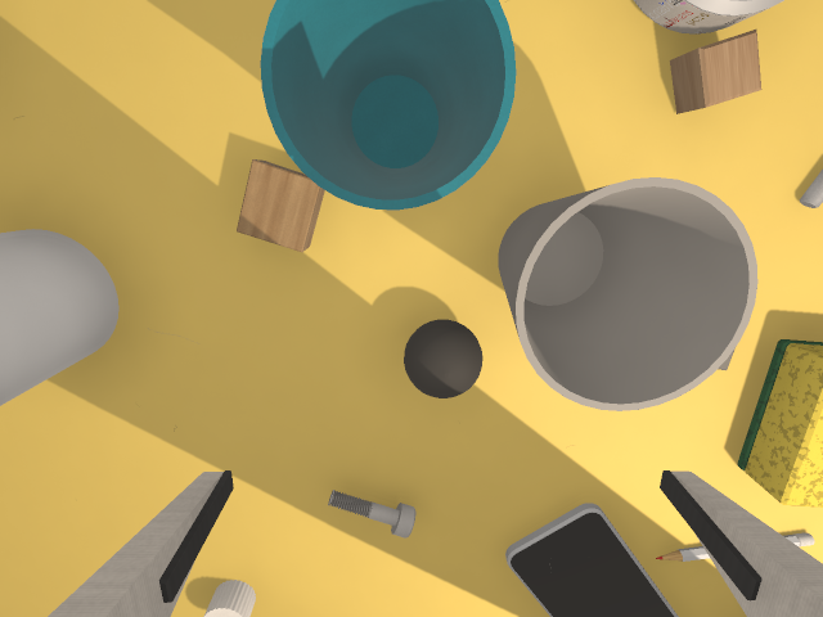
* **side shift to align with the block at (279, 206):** 7.3 centimetres to the left
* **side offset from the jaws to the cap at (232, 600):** 12.6 centimetres to the left
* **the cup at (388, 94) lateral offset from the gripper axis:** 1.9 centimetres to the left
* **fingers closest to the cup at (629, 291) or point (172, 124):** the cup at (629, 291)
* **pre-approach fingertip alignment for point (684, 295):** 10.8 centimetres to the right, 2.1 centimetres up
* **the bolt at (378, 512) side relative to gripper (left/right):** left
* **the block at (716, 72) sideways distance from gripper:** 13.1 centimetres to the right
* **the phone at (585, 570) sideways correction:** 11.0 centimetres to the right
